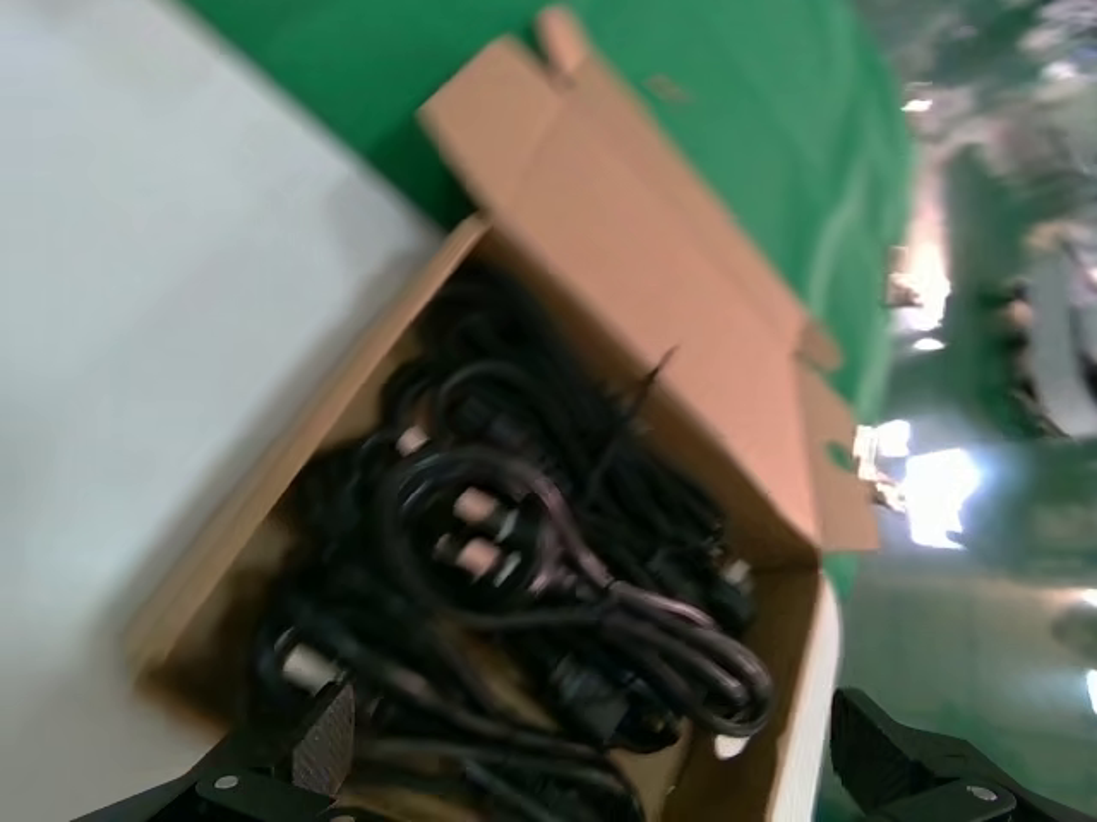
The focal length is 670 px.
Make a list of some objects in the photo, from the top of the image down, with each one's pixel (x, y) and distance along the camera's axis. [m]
1. green cloth: [787, 110], 0.555 m
2. brown cardboard box: [580, 194], 0.362 m

